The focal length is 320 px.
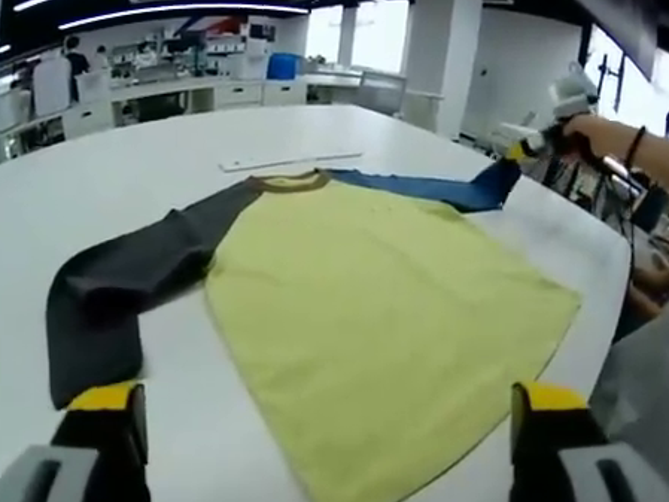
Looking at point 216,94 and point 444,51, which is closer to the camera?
point 216,94

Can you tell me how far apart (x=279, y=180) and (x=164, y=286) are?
0.262 m

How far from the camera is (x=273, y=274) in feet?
0.967

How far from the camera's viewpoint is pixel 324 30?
5.737 metres

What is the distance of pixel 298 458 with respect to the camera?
0.158 meters

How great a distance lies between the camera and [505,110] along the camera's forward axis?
162.25 inches

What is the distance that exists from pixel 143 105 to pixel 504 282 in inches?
132.83

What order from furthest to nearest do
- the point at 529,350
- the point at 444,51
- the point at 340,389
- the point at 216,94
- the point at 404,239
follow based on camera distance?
the point at 444,51 > the point at 216,94 > the point at 404,239 > the point at 529,350 > the point at 340,389

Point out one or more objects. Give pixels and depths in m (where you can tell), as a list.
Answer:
- yellow cloth shirt (386, 309): 0.274 m
- dark band (636, 143)

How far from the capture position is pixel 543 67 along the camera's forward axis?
3360 mm

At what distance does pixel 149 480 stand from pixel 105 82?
2.504 meters

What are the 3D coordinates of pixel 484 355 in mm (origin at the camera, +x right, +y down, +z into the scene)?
(130, 89, 238)

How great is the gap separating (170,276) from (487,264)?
353 mm

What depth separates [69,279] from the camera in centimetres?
23.4

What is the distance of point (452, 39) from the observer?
3.422 m

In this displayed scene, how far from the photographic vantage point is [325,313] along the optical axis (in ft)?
0.860

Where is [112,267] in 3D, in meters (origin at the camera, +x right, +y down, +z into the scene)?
(-0.230, 0.016, 0.267)

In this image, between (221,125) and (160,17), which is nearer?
(221,125)
